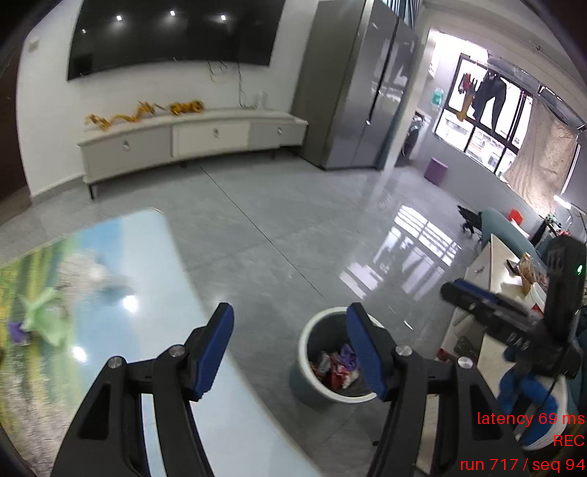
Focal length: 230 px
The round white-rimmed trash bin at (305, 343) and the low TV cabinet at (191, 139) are 142.6 cm apart.
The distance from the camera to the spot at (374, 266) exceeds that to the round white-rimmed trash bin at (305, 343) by 65.2 cm.
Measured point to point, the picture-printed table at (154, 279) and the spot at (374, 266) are 104.3 cm apart.
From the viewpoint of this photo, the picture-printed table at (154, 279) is 27.0 cm away.
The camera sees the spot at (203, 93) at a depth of 132.3 cm.
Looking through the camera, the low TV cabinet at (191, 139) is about 128.4 cm away.
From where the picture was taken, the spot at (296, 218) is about 127.4 cm away.
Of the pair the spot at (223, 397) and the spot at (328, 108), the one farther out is the spot at (328, 108).
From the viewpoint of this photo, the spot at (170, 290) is 26.6 cm away.
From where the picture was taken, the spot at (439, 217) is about 188.7 cm away.
